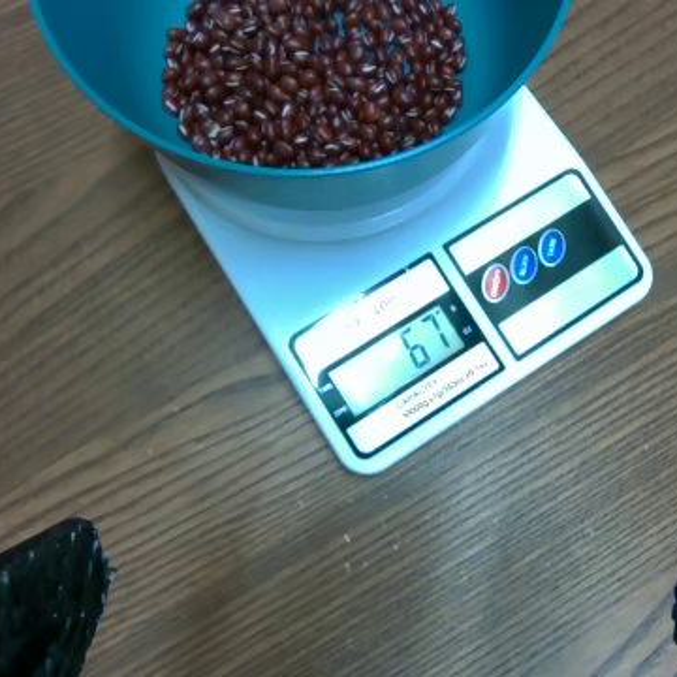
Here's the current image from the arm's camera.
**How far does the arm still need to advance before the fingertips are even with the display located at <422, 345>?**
145 millimeters.

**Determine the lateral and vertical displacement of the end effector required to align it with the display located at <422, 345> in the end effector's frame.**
Right 7 millimeters, down 36 millimeters.

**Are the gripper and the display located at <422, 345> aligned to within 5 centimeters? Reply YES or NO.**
YES.

